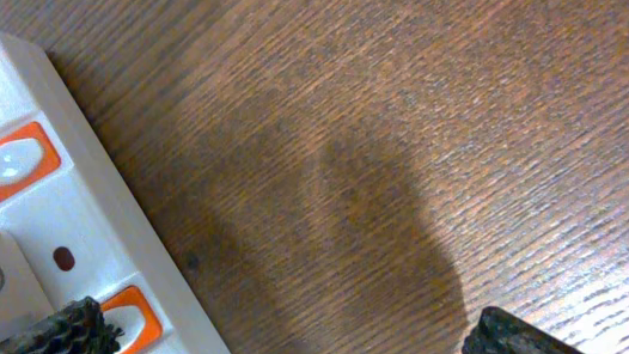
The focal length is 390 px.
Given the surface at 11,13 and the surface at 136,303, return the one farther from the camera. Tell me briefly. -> the surface at 11,13
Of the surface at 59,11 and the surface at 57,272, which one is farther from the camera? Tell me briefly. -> The surface at 59,11.
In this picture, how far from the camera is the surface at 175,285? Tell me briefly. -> Approximately 109 mm.
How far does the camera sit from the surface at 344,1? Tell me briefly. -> About 113 mm.
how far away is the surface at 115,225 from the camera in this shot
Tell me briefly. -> Approximately 103 mm.
